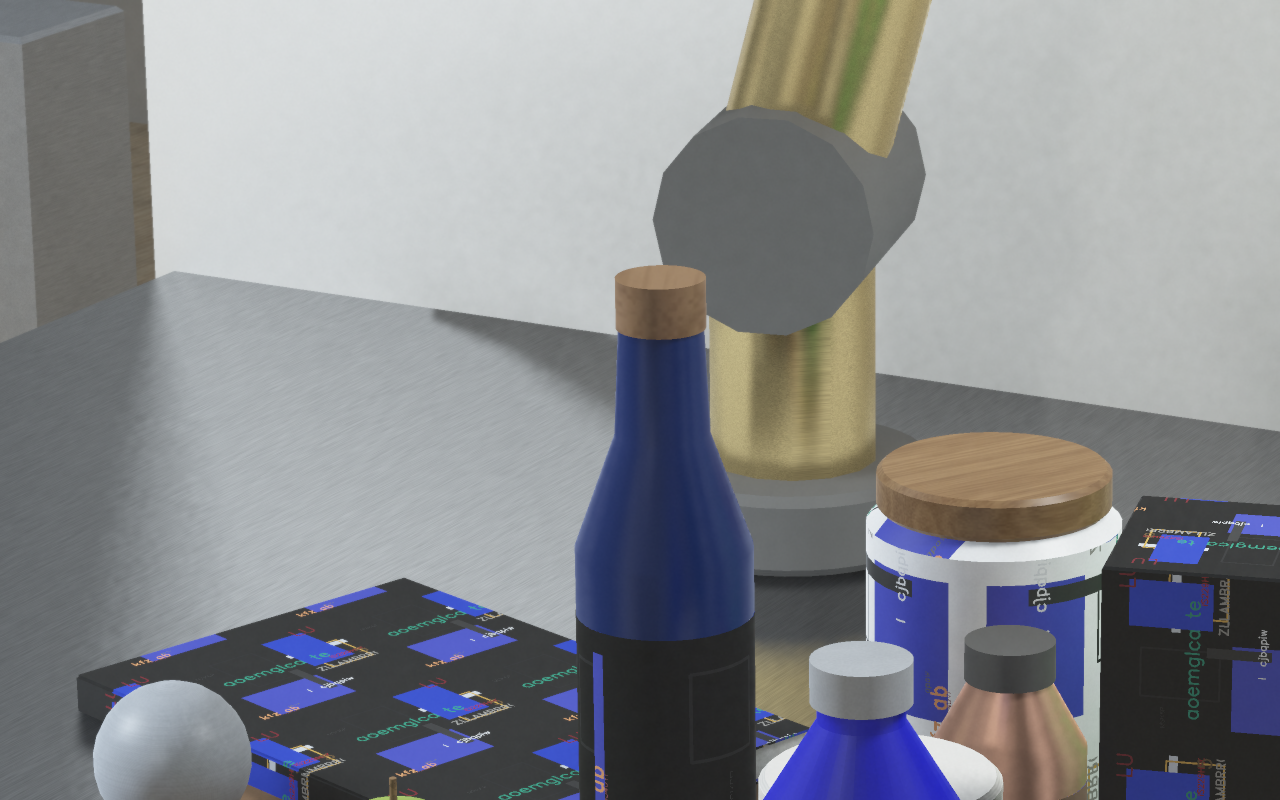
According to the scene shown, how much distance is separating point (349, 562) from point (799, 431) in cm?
19.8

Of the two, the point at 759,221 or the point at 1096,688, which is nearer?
the point at 1096,688

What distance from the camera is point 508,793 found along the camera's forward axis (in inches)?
66.92

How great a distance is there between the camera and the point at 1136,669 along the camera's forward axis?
1367mm

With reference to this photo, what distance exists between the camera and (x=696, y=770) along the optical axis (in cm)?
157.2

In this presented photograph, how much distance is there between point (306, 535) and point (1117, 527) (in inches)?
19.83

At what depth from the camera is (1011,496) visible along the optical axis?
5.261 ft

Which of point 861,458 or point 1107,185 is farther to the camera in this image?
point 1107,185

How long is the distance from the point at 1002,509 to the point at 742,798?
5.17 inches

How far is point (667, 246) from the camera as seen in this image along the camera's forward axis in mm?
1946

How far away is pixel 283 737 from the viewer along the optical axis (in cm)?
175.7

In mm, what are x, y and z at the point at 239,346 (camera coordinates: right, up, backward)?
(-195, 26, -2306)

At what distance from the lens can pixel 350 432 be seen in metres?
2.169

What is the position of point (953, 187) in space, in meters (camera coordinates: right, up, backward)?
(0.146, 0.099, -2.200)

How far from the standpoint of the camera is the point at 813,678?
135.0 centimetres

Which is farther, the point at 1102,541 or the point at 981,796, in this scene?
the point at 1102,541

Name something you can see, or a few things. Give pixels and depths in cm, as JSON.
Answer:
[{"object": "book", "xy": [394, 699], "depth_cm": 179.3}]

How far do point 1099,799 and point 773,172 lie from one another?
587mm
